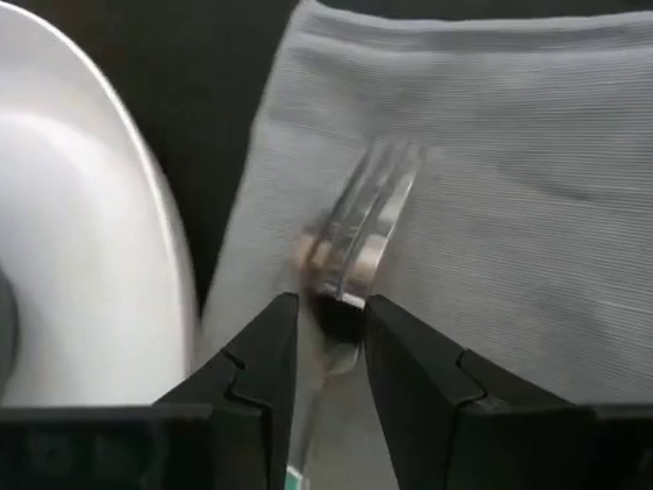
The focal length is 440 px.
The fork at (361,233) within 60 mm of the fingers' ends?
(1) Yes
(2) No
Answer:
(1)
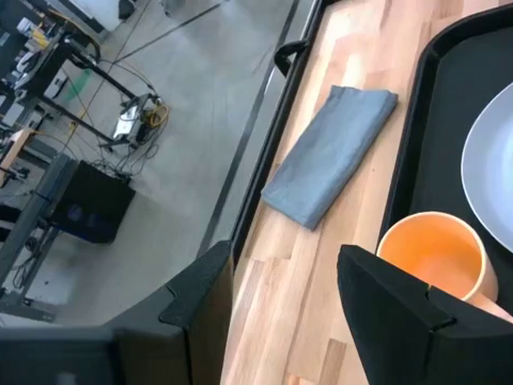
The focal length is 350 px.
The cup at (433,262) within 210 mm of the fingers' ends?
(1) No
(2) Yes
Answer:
(1)
